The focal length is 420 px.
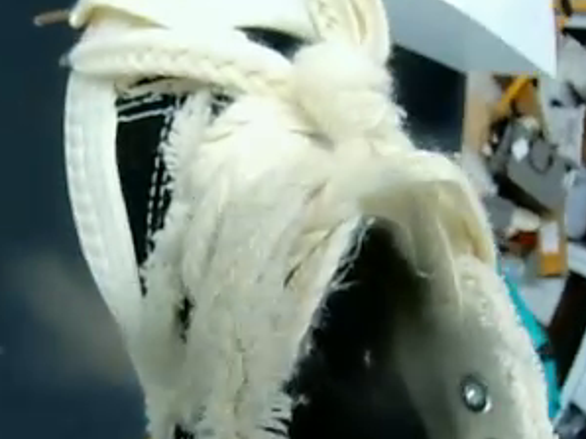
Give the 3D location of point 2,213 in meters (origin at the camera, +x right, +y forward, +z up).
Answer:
(-0.217, 0.263, 0.012)

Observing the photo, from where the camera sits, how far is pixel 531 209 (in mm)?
1607

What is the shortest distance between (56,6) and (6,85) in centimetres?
7.3

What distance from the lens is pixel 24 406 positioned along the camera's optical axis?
0.29m

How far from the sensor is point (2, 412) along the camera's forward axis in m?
0.28

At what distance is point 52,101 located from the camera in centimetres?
26.9

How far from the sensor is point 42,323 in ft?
0.96

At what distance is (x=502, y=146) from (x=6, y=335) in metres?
1.70

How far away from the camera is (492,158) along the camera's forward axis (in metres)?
1.56

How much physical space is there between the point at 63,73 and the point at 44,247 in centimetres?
13.9

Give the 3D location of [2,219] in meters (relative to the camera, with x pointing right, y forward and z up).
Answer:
(-0.217, 0.263, 0.007)

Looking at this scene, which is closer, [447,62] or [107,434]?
[107,434]

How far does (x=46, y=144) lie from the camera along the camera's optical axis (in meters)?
0.27

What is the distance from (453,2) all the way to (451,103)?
0.794 ft

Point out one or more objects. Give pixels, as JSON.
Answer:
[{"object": "shoe", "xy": [286, 272]}]

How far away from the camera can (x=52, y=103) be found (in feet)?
0.88
